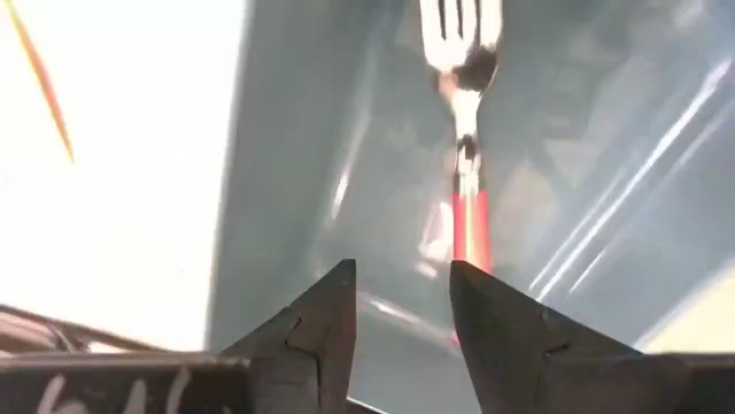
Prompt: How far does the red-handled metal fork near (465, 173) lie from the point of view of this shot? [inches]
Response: 6.4 in

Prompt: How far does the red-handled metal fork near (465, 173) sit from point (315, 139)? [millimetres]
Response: 69 mm

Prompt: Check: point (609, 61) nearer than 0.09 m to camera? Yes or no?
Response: No

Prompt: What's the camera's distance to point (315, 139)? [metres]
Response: 0.171 m

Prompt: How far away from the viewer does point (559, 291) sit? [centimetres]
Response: 17.8 cm

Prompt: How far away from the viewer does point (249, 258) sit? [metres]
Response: 0.214 m

